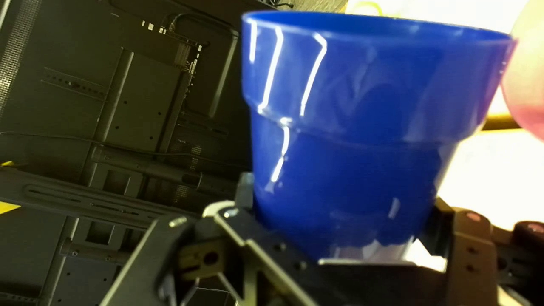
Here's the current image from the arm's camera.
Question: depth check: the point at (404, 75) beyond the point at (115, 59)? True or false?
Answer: false

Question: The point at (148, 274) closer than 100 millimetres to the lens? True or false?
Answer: true

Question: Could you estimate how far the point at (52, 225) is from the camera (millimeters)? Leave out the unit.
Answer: 849

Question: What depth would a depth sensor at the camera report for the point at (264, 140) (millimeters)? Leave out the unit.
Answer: 108

